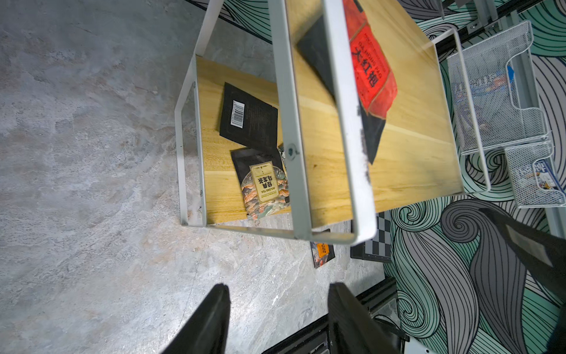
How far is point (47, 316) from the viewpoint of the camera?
0.829 feet

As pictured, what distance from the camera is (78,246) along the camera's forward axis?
10.94 inches

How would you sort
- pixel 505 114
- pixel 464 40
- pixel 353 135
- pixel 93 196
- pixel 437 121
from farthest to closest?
pixel 464 40, pixel 505 114, pixel 93 196, pixel 437 121, pixel 353 135

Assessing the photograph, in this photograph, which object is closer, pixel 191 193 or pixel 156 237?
pixel 156 237

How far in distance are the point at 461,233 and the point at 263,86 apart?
0.748 metres

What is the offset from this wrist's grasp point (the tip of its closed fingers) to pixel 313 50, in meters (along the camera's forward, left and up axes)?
(0.009, -0.018, 0.115)

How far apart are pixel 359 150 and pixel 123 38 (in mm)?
459

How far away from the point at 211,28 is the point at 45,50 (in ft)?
0.884

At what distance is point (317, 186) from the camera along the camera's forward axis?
95 mm

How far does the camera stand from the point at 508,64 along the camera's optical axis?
1.684 ft

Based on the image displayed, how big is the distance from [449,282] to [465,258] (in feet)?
0.305

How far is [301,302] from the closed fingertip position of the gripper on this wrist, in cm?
45.9

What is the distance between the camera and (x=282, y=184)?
30.1 cm

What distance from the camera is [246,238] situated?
1.403 feet

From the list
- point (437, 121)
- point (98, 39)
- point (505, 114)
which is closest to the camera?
point (437, 121)

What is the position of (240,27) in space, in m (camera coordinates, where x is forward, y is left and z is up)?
(0.512, 0.102, 0.370)

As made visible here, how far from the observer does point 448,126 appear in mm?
264

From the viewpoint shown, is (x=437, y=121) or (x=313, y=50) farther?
(x=437, y=121)

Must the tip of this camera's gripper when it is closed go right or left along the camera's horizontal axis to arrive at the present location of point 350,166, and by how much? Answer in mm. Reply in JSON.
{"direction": "right", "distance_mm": 26}

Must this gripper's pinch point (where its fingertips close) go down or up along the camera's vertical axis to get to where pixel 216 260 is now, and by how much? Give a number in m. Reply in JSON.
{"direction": "down", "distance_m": 0.095}

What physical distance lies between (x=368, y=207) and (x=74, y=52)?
1.501 feet

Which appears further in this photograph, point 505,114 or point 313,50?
point 505,114

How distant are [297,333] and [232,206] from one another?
0.391 metres

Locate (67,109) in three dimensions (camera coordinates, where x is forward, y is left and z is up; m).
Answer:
(0.289, 0.310, 0.097)

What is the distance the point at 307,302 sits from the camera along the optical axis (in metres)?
0.498

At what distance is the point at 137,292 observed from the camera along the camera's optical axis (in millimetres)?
308

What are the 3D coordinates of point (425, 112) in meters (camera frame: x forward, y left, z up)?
(0.214, -0.158, 0.068)
